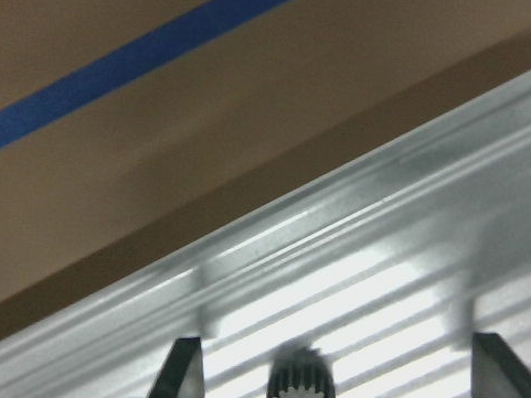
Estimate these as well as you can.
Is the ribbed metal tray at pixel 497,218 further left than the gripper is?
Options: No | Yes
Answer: No
